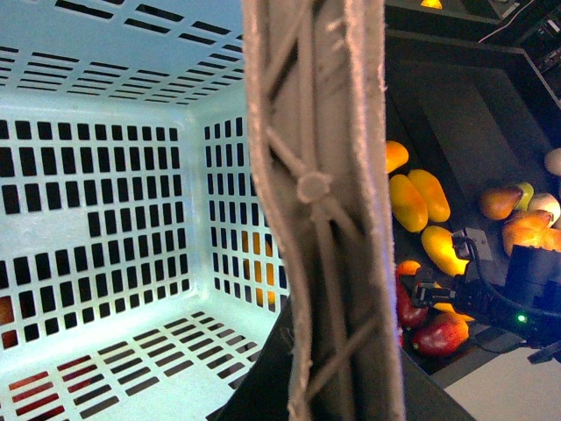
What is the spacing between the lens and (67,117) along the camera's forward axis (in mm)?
272

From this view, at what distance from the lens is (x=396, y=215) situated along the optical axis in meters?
0.651

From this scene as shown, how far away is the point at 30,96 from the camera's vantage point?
0.253 meters

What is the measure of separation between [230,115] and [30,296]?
0.217m

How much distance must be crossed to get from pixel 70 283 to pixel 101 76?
16.6 centimetres

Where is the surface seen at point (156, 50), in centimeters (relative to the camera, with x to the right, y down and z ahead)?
(-7.2, -9.5, 20.1)

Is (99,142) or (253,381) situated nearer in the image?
(253,381)

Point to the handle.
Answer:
(320, 201)

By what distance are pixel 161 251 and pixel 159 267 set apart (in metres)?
0.016

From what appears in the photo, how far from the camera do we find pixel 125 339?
301mm

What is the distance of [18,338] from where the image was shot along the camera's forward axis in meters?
0.274

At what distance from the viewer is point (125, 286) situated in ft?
1.029

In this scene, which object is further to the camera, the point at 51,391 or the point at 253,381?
the point at 51,391

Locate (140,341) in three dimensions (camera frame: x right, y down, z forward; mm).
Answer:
(-118, 107, 294)

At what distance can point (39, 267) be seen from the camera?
10.61 inches

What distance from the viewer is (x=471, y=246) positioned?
593 mm

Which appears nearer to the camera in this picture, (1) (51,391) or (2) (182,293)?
(1) (51,391)

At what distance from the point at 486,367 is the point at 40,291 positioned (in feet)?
1.010
